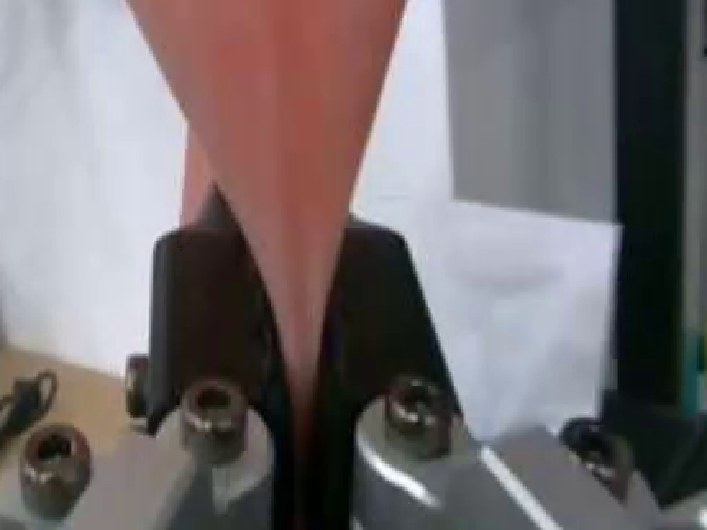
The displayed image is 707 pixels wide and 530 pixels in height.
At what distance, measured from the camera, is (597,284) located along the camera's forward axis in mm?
396

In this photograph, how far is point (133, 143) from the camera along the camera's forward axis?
665 mm

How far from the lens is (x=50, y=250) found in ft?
2.483

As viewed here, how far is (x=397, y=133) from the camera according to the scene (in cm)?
55.9

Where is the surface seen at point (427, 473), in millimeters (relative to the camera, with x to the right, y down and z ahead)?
(8, 18, 97)

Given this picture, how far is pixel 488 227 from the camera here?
42.5 centimetres

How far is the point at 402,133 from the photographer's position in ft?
1.821

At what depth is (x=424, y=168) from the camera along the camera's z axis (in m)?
0.551

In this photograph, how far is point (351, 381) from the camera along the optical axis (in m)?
0.108

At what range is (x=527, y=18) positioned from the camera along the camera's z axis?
2.089 feet

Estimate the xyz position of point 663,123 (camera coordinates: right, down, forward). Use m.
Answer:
(0.201, -0.072, 0.576)
